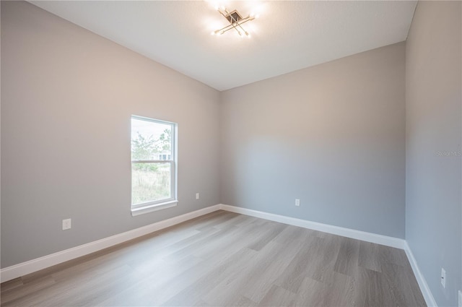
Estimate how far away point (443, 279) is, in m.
1.262
